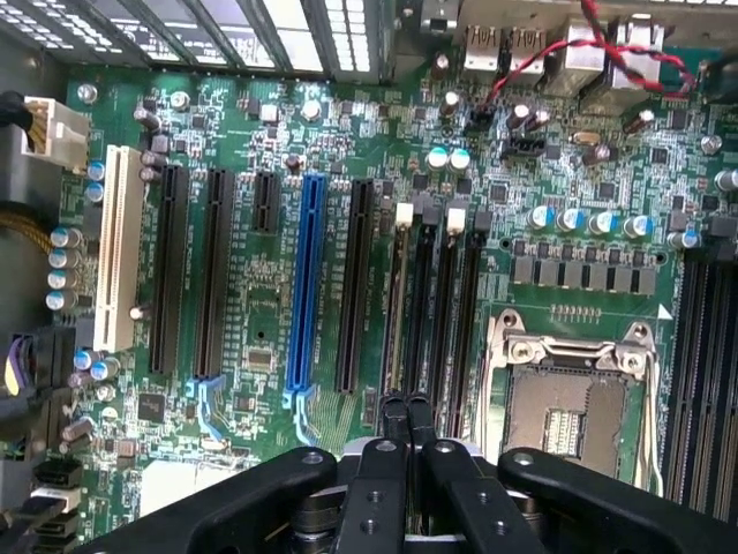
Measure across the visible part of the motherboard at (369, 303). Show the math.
Real size ≈ 27.2 cm
Edges: (50, 303), (678, 303)
Size in the image = 678 - 50 = 628 px
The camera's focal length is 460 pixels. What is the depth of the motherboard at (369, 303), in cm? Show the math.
Distance = focal length * real size / size in the image = 460 * 27.2 / 628 = 19.9 cm
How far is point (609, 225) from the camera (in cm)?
18.6
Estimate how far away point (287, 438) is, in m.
0.203
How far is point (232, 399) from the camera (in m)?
0.203
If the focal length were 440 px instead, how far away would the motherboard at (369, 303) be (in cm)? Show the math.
Distance = focal length * real size / size in the image = 440 * 27.2 / 628 = 19.1 cm
